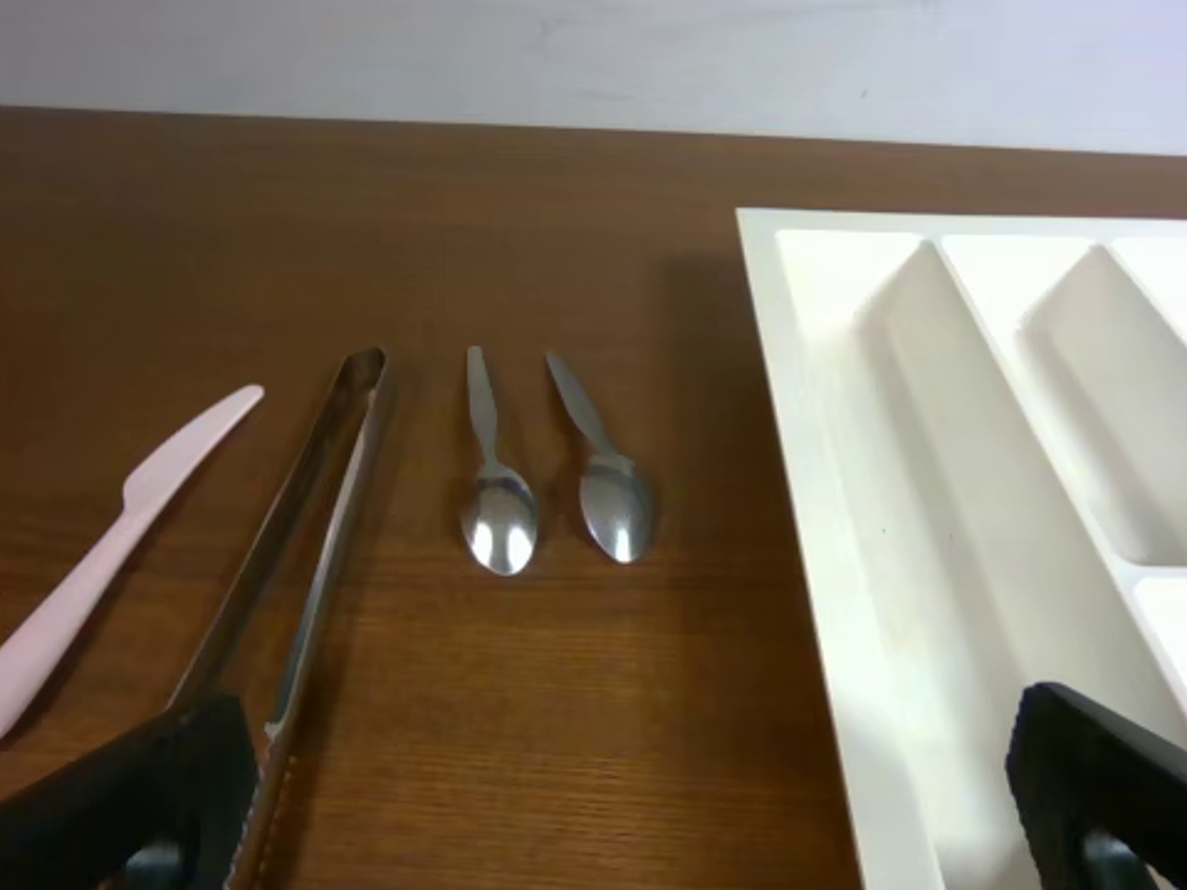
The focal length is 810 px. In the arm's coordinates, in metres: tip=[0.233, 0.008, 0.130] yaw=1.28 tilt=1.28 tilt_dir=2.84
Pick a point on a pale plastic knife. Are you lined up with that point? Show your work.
Pale plastic knife: at (95, 569)
Where the gripper would land, going straight down: below the picture
Error right in the picture ≈ -0.185 m
Error up in the picture ≈ 0.126 m
Picture right, in the arm's axes = (cos(yaw), sin(yaw)) = (cos(1.28), sin(1.28)) = (0.287, 0.958)
Picture up, in the arm's axes = (-sin(yaw), cos(yaw)) = (-0.958, 0.287)
Move = error right × picture right + error up × picture up = -0.185 × (0.287, 0.958) + 0.126 × (-0.958, 0.287) = (-0.174, -0.141) m
Goal = tip + move = (0.233, 0.008) + (-0.174, -0.141) = (0.059, -0.133) m
Distance to move = √((-0.174)² + (-0.141)²) = 0.224 m
Lined up (within 0.02 m)? 0.224 ≥ 0.02, so no
